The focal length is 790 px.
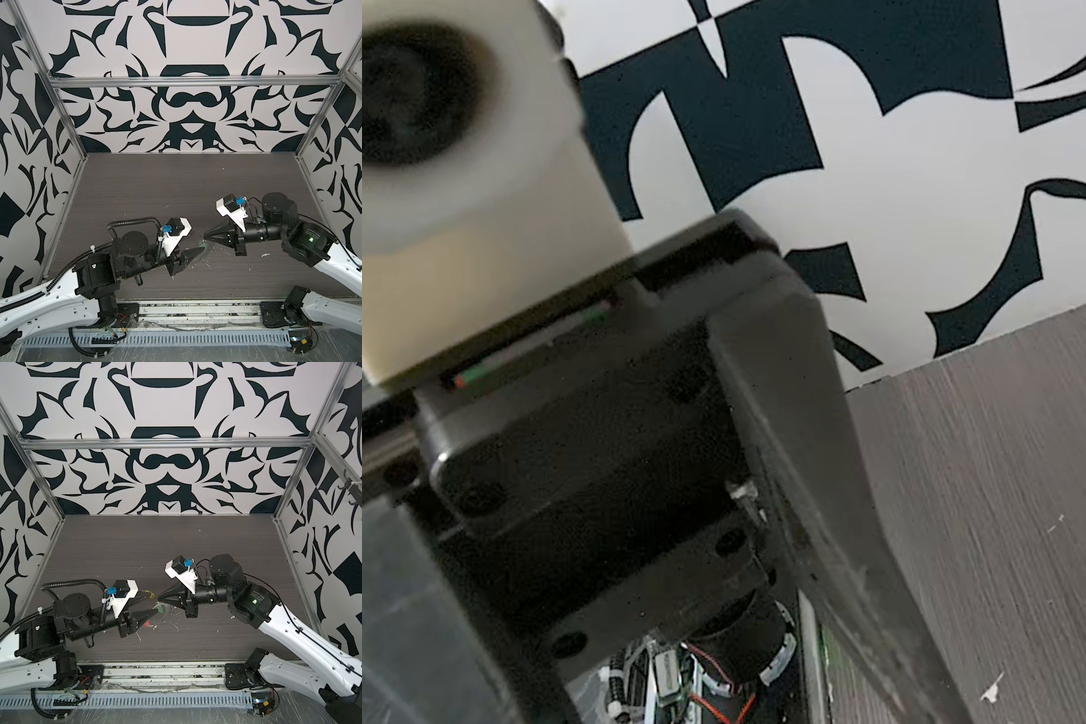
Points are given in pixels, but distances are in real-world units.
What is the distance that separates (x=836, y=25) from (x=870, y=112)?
0.067 meters

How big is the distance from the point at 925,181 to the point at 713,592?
0.576 metres

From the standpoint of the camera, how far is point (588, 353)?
15.2cm

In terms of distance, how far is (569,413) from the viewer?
0.483ft

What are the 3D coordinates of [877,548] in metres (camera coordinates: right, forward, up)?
(0.025, 0.125, -0.029)

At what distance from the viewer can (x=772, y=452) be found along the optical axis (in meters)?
0.141

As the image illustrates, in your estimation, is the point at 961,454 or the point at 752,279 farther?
the point at 961,454

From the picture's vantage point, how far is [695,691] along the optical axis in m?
0.499

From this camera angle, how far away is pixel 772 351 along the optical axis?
0.144m

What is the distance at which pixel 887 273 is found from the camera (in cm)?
73.5

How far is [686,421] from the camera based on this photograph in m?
0.160

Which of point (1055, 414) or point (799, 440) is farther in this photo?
point (1055, 414)

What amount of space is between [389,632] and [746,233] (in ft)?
0.314

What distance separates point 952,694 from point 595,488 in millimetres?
79

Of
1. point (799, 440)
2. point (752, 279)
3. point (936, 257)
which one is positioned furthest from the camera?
point (936, 257)

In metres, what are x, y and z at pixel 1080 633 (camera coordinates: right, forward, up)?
(0.214, 0.431, -0.153)

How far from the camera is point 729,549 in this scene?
179 mm

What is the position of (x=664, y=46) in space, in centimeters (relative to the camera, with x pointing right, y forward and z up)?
(-3.8, 64.7, 21.7)

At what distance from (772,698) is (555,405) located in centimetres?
38.9

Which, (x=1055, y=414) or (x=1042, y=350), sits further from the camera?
(x=1042, y=350)

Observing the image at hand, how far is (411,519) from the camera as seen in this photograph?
0.443ft

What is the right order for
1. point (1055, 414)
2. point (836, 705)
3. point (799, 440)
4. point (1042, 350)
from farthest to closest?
point (1042, 350) → point (1055, 414) → point (836, 705) → point (799, 440)

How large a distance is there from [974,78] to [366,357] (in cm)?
60.8
